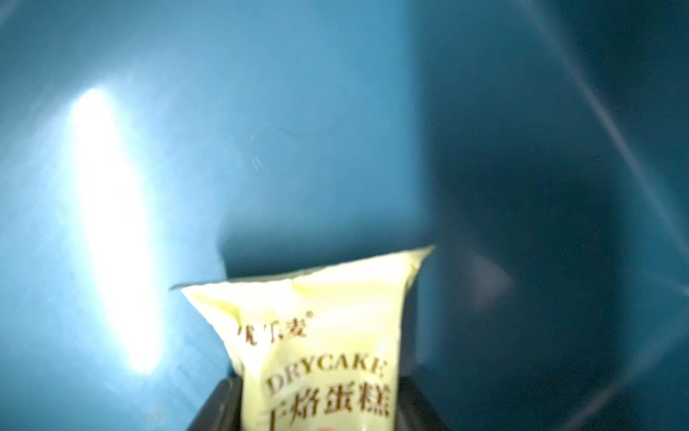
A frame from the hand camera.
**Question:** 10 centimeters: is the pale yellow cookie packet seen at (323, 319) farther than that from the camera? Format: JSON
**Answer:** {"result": false}

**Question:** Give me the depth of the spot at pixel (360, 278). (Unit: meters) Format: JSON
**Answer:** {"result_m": 0.084}

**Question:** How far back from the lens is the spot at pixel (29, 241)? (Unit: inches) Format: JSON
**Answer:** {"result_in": 3.1}

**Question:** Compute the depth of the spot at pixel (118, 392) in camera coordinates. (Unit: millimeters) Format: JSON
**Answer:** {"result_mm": 91}

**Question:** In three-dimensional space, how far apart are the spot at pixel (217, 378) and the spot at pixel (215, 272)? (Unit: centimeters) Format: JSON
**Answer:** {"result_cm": 2.8}

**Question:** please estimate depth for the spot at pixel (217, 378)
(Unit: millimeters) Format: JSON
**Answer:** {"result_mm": 96}

